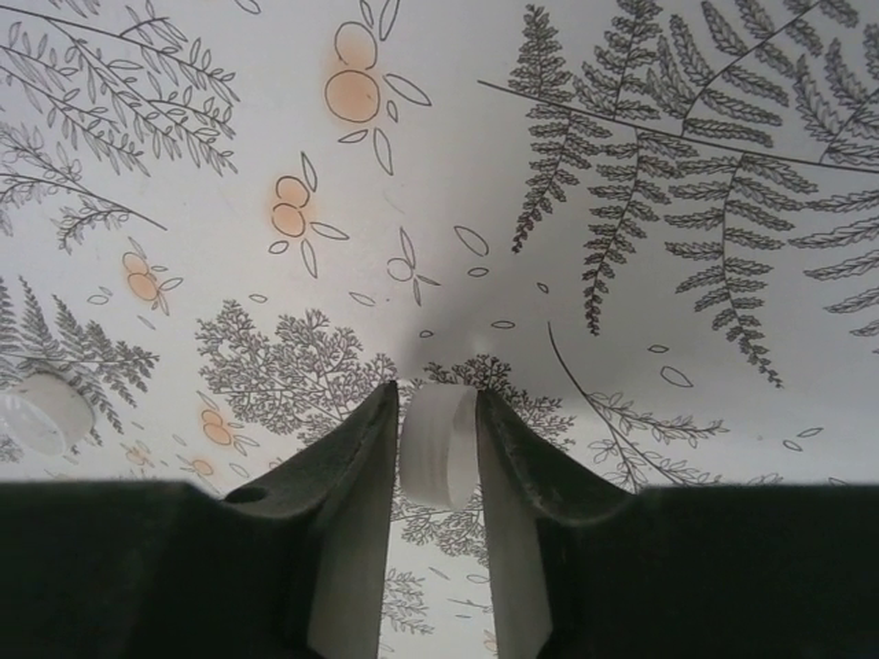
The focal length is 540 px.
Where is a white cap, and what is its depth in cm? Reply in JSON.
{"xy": [440, 446], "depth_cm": 13.8}
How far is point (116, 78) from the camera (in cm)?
13.1
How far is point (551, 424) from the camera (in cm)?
15.0
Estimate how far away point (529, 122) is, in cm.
11.0
